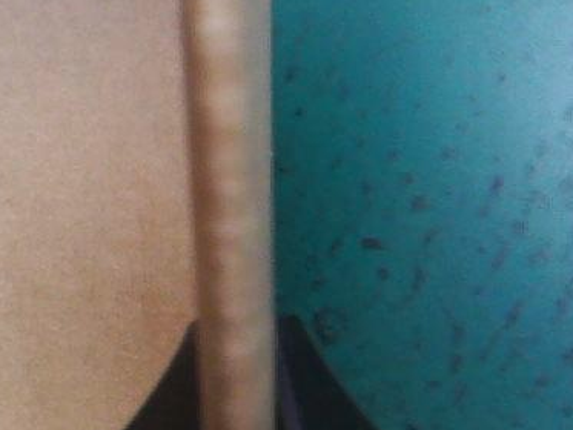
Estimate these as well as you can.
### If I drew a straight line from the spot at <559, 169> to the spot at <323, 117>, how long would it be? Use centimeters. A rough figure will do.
6

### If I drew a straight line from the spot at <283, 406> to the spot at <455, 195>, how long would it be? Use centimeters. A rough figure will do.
11

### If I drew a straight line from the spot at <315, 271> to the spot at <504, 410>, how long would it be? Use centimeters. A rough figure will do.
6

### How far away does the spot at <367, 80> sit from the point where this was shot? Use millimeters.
204

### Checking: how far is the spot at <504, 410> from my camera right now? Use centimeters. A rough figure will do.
19

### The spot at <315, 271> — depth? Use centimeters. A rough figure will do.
21

